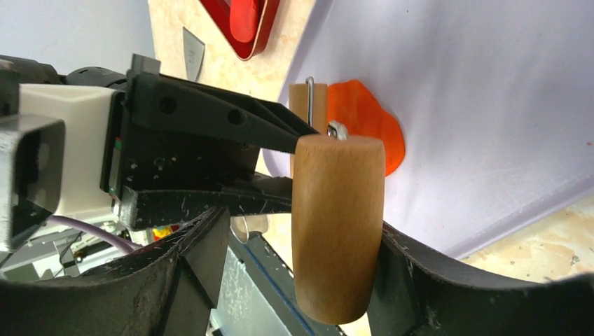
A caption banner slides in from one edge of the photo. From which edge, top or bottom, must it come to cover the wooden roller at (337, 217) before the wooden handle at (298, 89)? bottom
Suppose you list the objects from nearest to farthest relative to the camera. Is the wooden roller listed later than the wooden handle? no
